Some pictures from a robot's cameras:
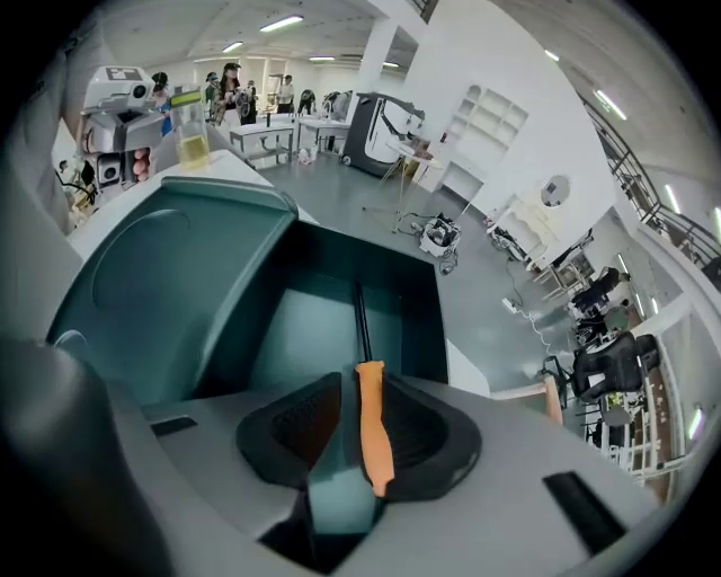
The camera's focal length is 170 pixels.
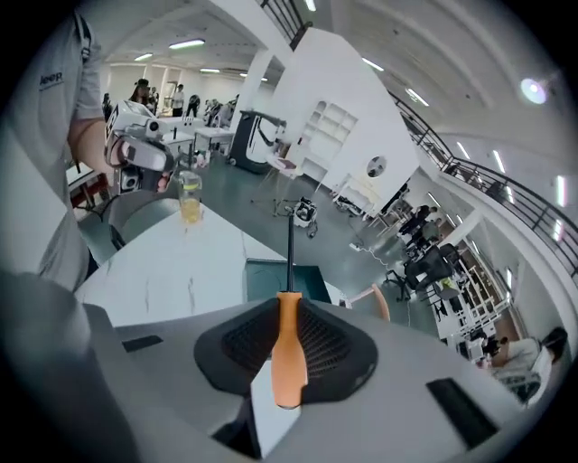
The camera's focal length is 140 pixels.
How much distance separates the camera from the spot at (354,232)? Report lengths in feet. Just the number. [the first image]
4.5
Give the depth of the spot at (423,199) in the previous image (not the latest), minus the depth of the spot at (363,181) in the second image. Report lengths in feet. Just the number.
-2.8
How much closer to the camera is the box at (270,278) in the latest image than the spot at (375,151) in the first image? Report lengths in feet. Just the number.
4.7
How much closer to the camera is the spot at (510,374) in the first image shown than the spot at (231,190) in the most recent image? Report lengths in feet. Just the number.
2.6
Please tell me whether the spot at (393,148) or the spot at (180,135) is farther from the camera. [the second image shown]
spot at (393,148)
